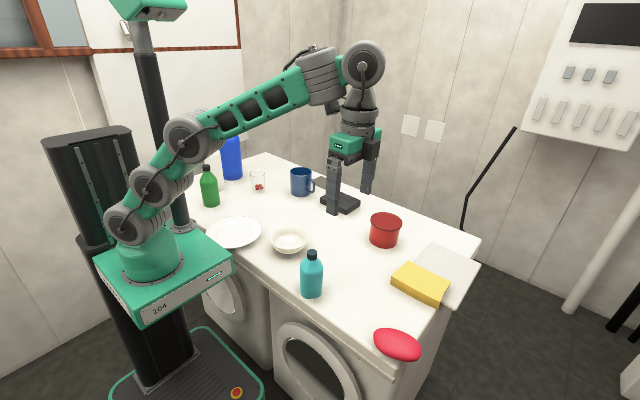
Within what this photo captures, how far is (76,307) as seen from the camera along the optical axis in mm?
1695

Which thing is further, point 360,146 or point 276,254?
point 276,254

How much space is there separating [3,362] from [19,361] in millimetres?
64

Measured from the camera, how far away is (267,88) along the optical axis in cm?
53.6

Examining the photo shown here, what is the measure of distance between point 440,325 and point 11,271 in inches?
75.66

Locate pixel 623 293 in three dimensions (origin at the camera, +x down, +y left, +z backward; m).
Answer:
(0.588, -1.907, -1.921)

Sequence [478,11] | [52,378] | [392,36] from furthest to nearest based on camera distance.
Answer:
[392,36]
[478,11]
[52,378]

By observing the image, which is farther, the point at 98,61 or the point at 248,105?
the point at 98,61

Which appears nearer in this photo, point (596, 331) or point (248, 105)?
point (248, 105)

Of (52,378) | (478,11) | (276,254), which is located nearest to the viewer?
(276,254)

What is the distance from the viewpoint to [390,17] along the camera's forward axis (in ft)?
7.332

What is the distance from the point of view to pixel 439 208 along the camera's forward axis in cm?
253.0

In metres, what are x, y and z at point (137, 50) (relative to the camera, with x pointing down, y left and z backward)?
(-0.371, 0.453, -0.759)

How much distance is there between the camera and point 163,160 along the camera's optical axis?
2.131ft

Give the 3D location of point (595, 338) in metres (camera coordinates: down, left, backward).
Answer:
(0.854, -1.699, -1.885)

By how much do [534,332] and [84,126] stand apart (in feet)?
9.009

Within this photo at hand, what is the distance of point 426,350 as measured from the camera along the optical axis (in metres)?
1.137

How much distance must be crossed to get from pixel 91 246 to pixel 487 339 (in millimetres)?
2059

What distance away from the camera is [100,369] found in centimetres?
159.6

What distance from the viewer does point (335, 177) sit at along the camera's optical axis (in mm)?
557

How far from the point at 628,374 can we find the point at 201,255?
221.5cm

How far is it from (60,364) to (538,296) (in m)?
2.972

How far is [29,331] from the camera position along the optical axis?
5.117ft
